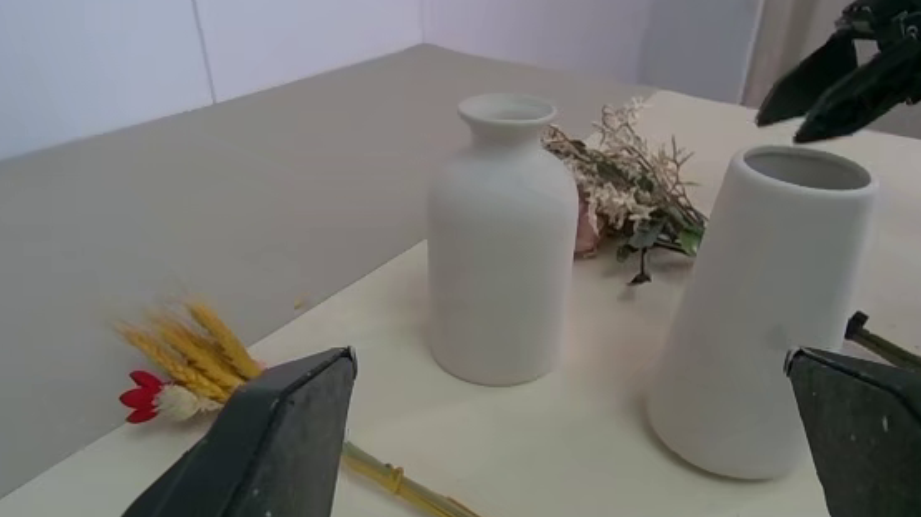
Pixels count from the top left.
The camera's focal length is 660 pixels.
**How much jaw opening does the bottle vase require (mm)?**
70 mm.

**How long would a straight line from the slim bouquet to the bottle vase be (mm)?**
117 mm.

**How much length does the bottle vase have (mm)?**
144 mm.

